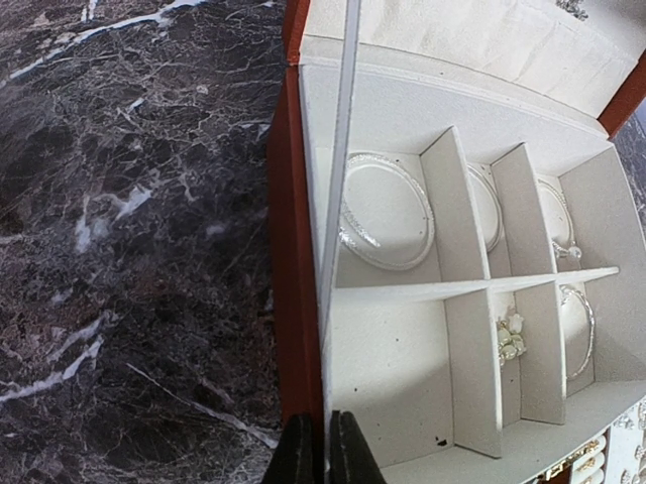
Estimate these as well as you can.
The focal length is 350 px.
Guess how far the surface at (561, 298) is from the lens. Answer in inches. 7.3 inches
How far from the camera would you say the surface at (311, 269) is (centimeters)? 9.1 centimeters
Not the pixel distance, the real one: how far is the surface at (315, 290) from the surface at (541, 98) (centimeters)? 18.0 centimeters
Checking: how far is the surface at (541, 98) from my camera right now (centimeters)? 16.1 centimeters
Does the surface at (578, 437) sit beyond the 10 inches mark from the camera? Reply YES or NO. NO
